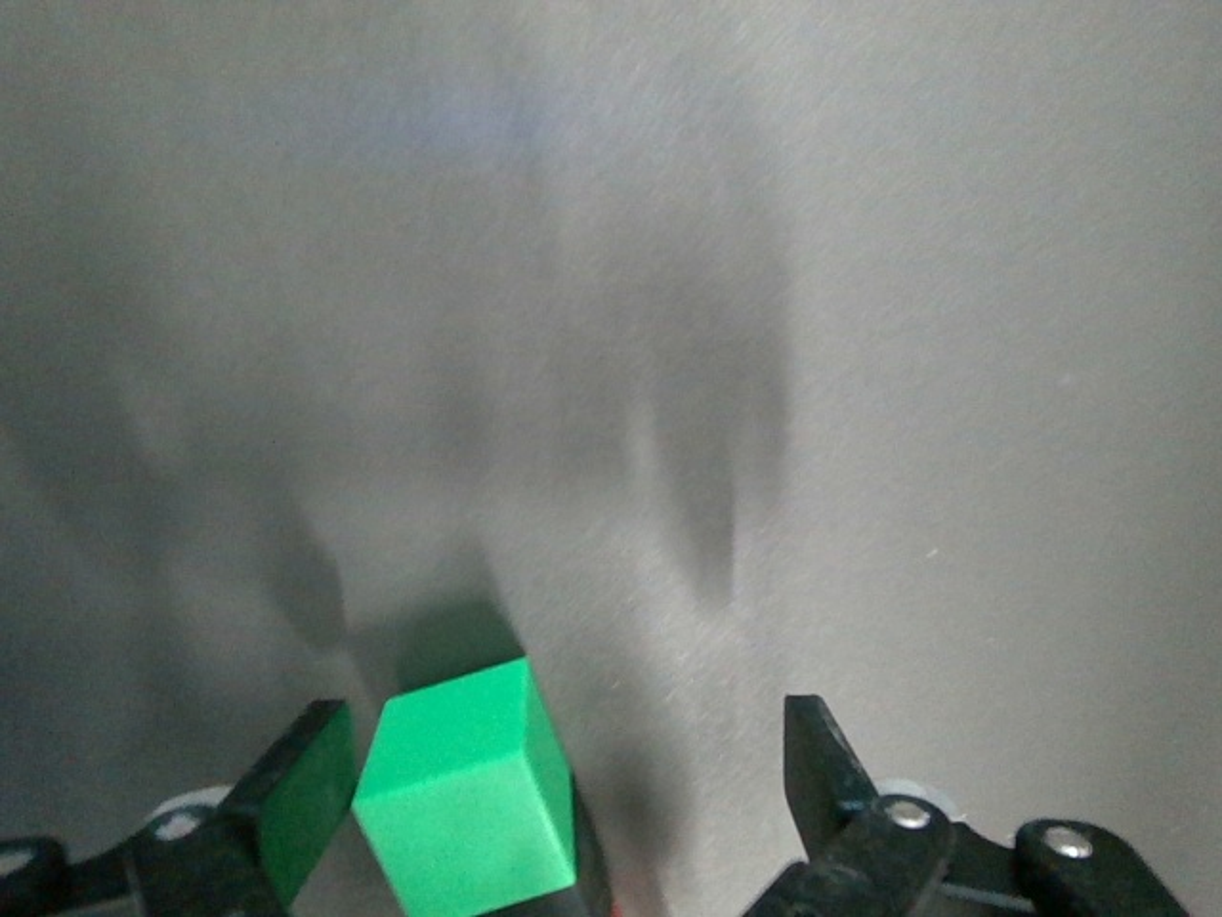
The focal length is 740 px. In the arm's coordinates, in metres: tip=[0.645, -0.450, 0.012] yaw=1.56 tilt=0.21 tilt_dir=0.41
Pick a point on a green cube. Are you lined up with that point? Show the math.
Green cube: at (464, 793)
Spot straight below the gripper: (570, 746)
Error right in the image ≈ -0.020 m
Error up in the image ≈ 0.008 m, ignoring height (the point only appears below the landing spot because of the viewpoint)
Image right, in the arm's axes = (cos(yaw), sin(yaw)) = (cos(1.56), sin(1.56)) = (0.011, 1.000)
Image up, in the arm's axes = (-sin(yaw), cos(yaw)) = (-1.000, 0.011)
Move = error right × image right + error up × image up = -0.020 × (0.011, 1.000) + 0.008 × (-1.000, 0.011) = (-0.008, -0.020) m
Target = tip + move = (0.645, -0.450) + (-0.008, -0.020) = (0.637, -0.470) m
Distance to move = √((-0.008)² + (-0.020)²) = 0.022 m
Lined up (within 0.02 m)? 0.022 ≥ 0.02, so no
